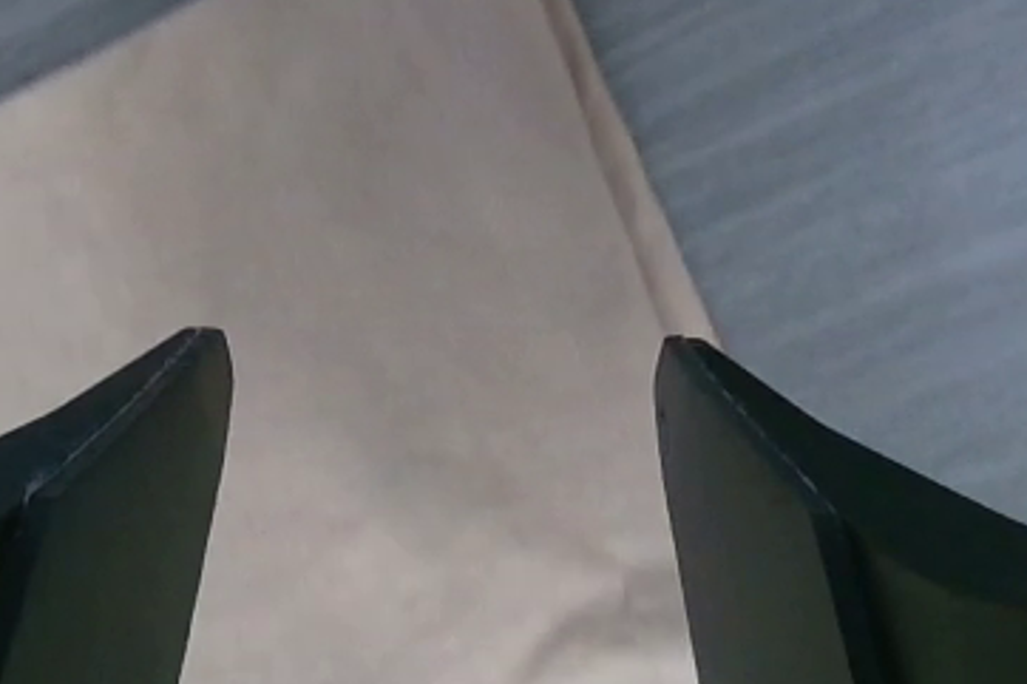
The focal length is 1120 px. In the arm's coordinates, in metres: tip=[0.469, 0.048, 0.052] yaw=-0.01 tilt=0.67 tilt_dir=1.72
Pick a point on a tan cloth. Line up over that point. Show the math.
Tan cloth: at (341, 166)
Where the gripper would land: (461, 307)
Offset right in the image ≈ -0.018 m
Offset up in the image ≈ 0.022 m
Image right, in the arm's axes = (cos(yaw), sin(yaw)) = (cos(-0.01), sin(-0.01)) = (1.000, -0.010)
Image up, in the arm's axes = (-sin(yaw), cos(yaw)) = (0.010, 1.000)
Move = offset right * image right + offset up * image up = -0.018 * (1.000, -0.010) + 0.022 * (0.010, 1.000) = (-0.018, 0.022) m
New position = tip + move = (0.469, 0.048) + (-0.018, 0.022) = (0.451, 0.070) m
Length of the move = sqrt((-0.018)^2 + 0.022^2) = 0.028 m
Lined up before moving (within 0.02 m)? 0.028 >= 0.02, so no
